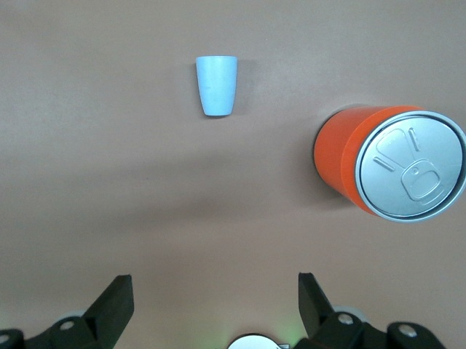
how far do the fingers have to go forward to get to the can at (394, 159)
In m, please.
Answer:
0.233 m.
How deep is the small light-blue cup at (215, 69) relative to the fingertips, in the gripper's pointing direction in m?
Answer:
0.363 m.
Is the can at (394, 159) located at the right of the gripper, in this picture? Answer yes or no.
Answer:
Yes.
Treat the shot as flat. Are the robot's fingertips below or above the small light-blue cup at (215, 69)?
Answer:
Below.
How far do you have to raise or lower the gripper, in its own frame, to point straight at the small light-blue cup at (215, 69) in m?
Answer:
Up: 0.208 m.
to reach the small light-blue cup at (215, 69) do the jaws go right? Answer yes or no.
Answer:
No.
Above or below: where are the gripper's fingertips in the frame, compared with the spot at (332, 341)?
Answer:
Above.
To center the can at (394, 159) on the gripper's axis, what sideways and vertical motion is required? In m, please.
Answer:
Right: 0.236 m, then up: 0.055 m.
